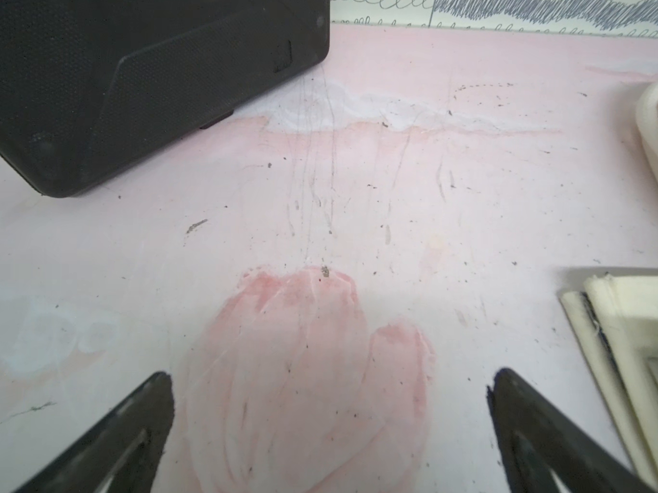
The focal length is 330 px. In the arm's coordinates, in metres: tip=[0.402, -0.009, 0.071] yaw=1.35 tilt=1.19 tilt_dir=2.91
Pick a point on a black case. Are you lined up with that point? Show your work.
Black case: pixel (93, 38)
Going straight down, the gripper lands at: (330, 426)
Error right in the picture ≈ -0.117 m
Error up in the picture ≈ 0.136 m
Picture right, in the arm's axes = (cos(yaw), sin(yaw)) = (cos(1.35), sin(1.35)) = (0.219, 0.976)
Picture up, in the arm's axes = (-sin(yaw), cos(yaw)) = (-0.976, 0.219)
Move = error right * picture right + error up * picture up = -0.117 * (0.219, 0.976) + 0.136 * (-0.976, 0.219) = (-0.158, -0.084) m
Goal = tip + move = (0.402, -0.009) + (-0.158, -0.084) = (0.244, -0.093) m
Length of the move = sqrt((-0.158)^2 + (-0.084)^2) = 0.179 m
Lined up (within 0.02 m)? 0.179 >= 0.02, so no
